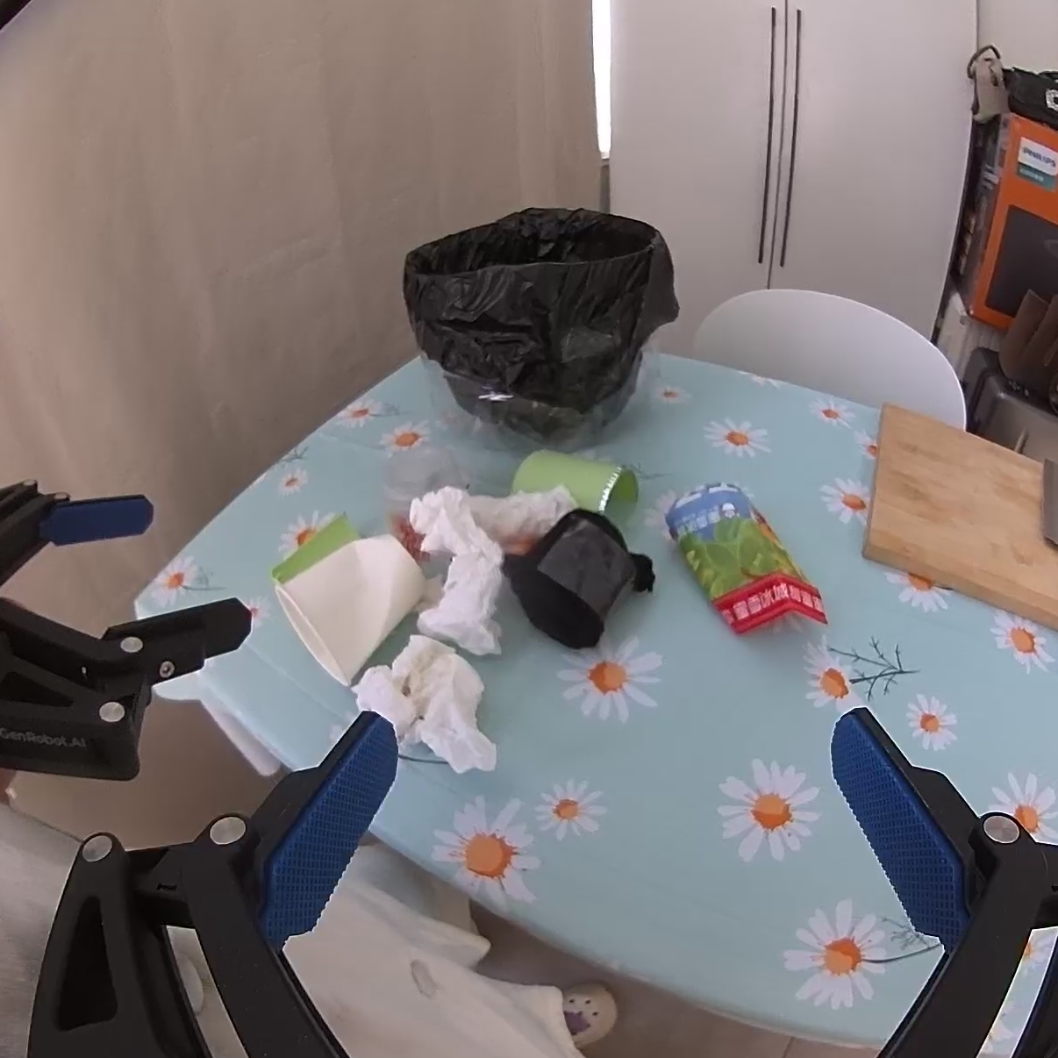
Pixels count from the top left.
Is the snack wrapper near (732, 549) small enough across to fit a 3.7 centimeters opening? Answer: no
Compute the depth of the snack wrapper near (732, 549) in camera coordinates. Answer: That's 35.6 centimeters.
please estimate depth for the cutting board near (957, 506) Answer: Roughly 41.9 centimeters from the viewpoint.
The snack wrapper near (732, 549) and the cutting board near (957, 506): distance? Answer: About 24.9 centimeters, straight-line.
